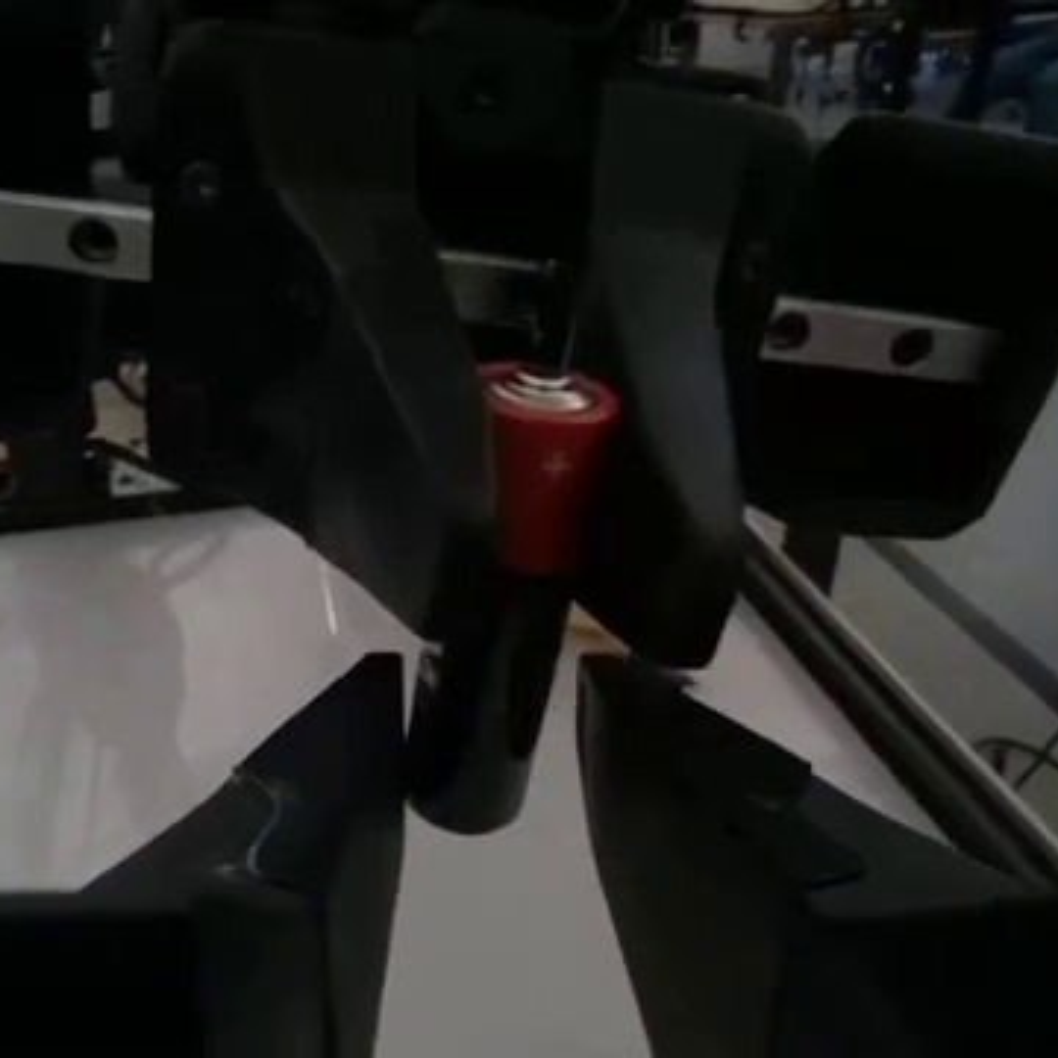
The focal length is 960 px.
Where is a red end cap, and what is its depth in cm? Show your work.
Pixel: (548, 430)
Opposite edges: (550, 400), (567, 573)
Size in the image = √((567 - 550)² + (573 - 400)²) = 174 px
Actual size ≈ 1.6 cm
Distance from the camera = focal length × actual size / size in the image = 960 × 1.6 / 174 = 8.8 cm
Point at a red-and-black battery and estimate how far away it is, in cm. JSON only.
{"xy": [483, 692], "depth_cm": 8.9}
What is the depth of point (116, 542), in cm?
56.2
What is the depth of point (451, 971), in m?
0.314
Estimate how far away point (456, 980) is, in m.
0.311
